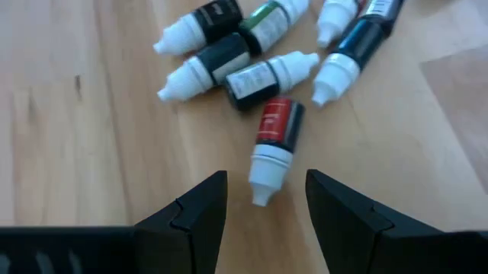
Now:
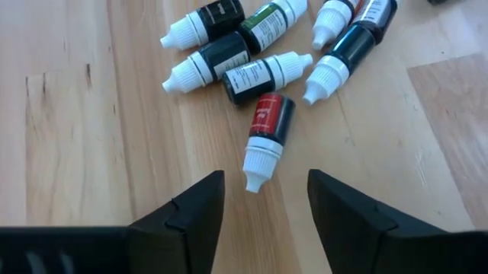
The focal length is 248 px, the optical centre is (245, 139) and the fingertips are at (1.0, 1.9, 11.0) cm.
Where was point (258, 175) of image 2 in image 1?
[266, 187]
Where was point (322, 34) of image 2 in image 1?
[327, 31]
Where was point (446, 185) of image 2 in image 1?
[471, 186]
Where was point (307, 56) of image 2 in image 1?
[313, 55]
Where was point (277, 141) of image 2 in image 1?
[287, 149]
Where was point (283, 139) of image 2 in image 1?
[292, 147]
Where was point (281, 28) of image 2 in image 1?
[283, 26]
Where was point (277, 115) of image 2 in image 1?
[286, 120]
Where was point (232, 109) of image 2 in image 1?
[236, 115]
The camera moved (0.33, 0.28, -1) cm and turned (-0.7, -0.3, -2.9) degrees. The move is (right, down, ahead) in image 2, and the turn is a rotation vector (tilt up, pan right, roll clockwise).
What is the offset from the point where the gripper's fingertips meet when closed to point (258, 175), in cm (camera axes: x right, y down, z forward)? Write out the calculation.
Same point in image 1: (266, 187)
Lens distortion: small
Corrected for the turn = (266, 187) rotated by (0.7, 0.3, 2.9) degrees = (265, 185)
Disparity in y = 185 - 175 = 10 px
Pixels from centre = 185 - 139 = 46 px
Depth = (focal length * move down - pixels from centre * move ahead) / disparity = (248 * 0.28 - 46 * (-1)) / 10 = (69.44 - (-46)) / 10 = 115.44 / 10 = 11.5 cm
Right of the camera = (x - centre x) * depth / focal length = (258 - 245) * 11.5 / 248 = 0.6 cm
Down from the camera = (y - centre y) * depth / focal length = (175 - 139) * 11.5 / 248 = 1.7 cm
From the fingertips = (right, down, depth) - fingertips = (0.6, 1.7, 11.5) - (1.0, 1.9, 11.0) = (-0.4, -0.2, 0.5) cm
Would the fingertips close on that exact spot? maybe
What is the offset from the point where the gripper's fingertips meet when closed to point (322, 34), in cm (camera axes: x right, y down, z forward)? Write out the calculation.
Same point in image 1: (327, 31)
Lens distortion: small
Corrected for the turn = (327, 31) rotated by (0.7, 0.3, 2.9) degrees = (334, 32)
Disparity in x = 334 - 322 = 12 px
Pixels from centre = 334 - 245 = 89 px
Depth = (focal length * move right - pixels from centre * move ahead) / disparity = (248 * 0.33 - 89 * (-1)) / 12 = (81.84 - (-89)) / 12 = 170.84 / 12 = 14.2 cm
Right of the camera = (x - centre x) * depth / focal length = (322 - 245) * 14.2 / 248 = 4.4 cm
Down from the camera = (y - centre y) * depth / focal length = (34 - 139) * 14.2 / 248 = -6.0 cm
From the fingertips = (right, down, depth) - fingertips = (4.4, -6.0, 14.2) - (1.0, 1.9, 11.0) = (3.4, -7.9, 3.2) cm
Would the fingertips close on that exact spot? no
